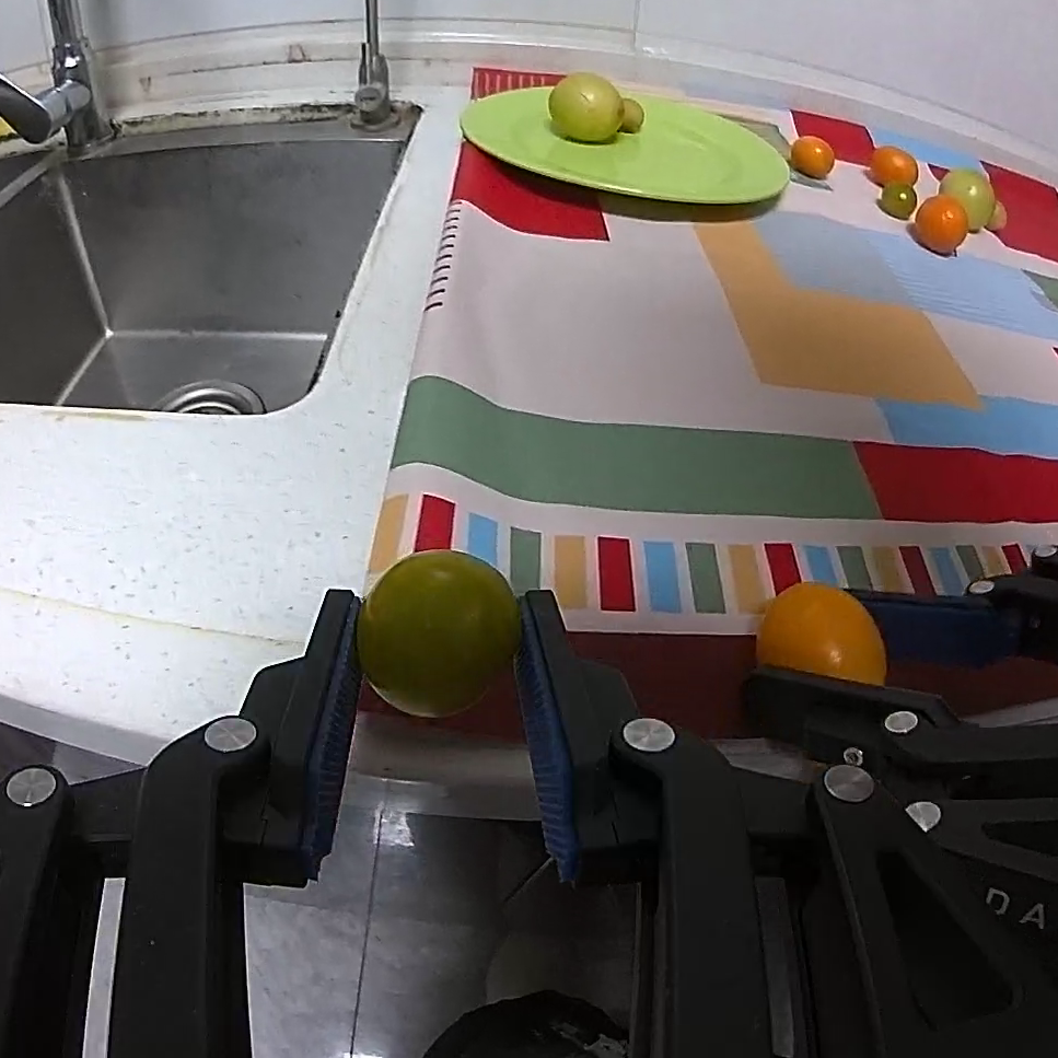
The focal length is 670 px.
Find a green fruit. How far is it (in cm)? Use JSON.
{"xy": [438, 634], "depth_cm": 10.5}
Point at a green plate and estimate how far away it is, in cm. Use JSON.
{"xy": [676, 161], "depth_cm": 40.6}
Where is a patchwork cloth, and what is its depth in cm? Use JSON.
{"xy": [775, 374], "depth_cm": 24.7}
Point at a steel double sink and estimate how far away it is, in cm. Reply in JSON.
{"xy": [184, 265], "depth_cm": 57.2}
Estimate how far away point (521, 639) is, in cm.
11.2
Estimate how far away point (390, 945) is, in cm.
71.1
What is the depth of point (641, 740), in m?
0.076
